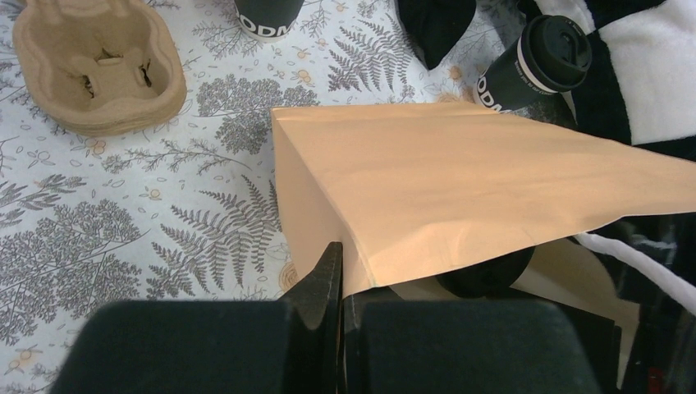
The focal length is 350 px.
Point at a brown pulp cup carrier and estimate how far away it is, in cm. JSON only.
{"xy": [98, 55], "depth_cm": 30.6}
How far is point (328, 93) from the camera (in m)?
0.409
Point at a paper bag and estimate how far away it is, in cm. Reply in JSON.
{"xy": [448, 197], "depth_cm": 15.1}
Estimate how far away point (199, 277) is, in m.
0.329
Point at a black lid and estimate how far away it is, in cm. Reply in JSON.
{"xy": [559, 61], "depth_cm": 36.3}
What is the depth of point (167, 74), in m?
0.288
